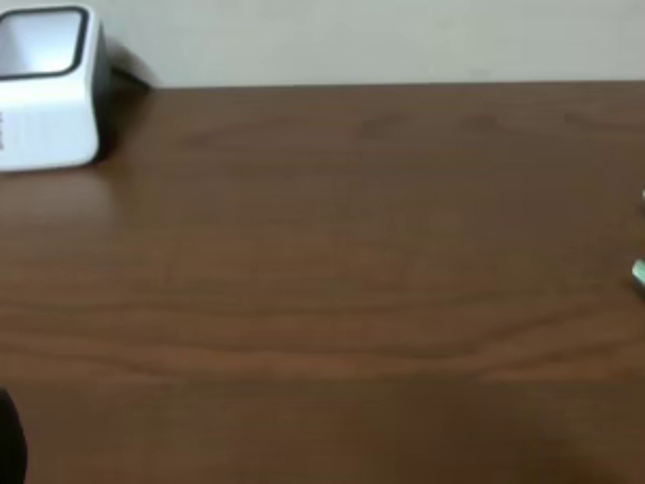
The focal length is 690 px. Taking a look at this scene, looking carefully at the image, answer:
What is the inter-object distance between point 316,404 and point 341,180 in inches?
7.77

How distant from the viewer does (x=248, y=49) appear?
1.956ft

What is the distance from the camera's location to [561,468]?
283 mm

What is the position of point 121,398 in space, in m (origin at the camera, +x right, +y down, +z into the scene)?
(-0.092, 0.071, 0.327)

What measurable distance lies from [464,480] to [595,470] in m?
0.054

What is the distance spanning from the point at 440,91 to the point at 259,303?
306 mm

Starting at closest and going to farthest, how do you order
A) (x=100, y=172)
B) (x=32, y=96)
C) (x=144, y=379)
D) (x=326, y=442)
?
(x=326, y=442) < (x=144, y=379) < (x=32, y=96) < (x=100, y=172)

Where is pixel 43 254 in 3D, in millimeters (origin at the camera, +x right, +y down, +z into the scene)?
(-167, 7, 422)

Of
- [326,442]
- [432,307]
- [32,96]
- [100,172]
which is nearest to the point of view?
[326,442]

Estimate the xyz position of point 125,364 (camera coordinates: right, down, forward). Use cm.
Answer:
(-9.5, 5.9, 34.5)

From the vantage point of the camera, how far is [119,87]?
0.621 meters

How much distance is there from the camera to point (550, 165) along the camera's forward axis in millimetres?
481

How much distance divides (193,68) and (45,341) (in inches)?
12.70

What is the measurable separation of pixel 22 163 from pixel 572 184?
384 millimetres

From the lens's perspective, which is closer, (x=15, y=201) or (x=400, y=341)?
(x=400, y=341)

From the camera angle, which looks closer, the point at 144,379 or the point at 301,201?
the point at 144,379

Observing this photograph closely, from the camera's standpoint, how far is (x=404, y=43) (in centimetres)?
58.7

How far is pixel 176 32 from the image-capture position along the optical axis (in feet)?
1.934

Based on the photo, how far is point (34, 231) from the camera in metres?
0.441

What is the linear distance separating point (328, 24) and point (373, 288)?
0.291m

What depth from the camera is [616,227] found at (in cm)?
41.7

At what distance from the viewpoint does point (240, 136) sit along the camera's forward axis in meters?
0.538

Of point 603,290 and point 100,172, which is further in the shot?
point 100,172
